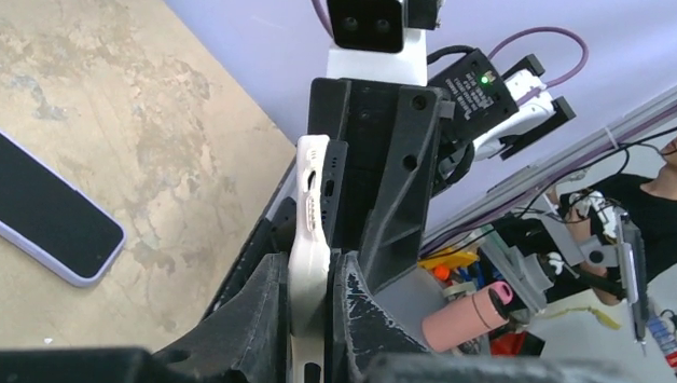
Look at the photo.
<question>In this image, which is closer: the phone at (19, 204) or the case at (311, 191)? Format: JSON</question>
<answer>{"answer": "case"}</answer>
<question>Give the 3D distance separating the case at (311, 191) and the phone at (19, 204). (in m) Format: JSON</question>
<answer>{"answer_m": 0.335}</answer>
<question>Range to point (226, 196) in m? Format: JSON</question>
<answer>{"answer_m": 0.597}</answer>
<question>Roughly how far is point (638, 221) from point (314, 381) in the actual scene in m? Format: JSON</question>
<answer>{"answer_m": 1.621}</answer>
